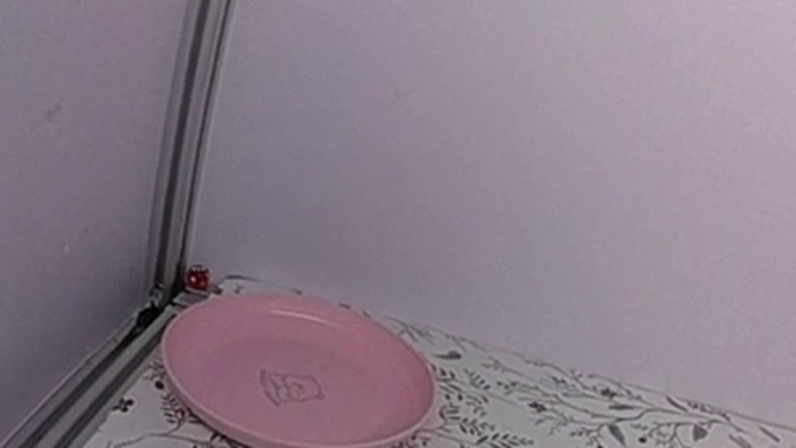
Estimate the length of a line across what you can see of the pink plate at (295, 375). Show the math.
Actual size ~ 19.7 cm
Edges: (162, 343), (433, 411)
Size in the image = sqrt((433 - 162)**2 + (411 - 343)**2) = 279 px
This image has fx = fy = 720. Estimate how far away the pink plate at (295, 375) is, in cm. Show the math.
Depth = focal length * actual size / size in the image = 720 * 19.7 / 279 = 50.8 cm
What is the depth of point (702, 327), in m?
0.638
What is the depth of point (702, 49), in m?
0.541
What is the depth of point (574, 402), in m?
0.610
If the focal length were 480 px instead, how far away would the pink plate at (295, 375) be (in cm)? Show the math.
Depth = focal length * actual size / size in the image = 480 * 19.7 / 279 = 33.9 cm
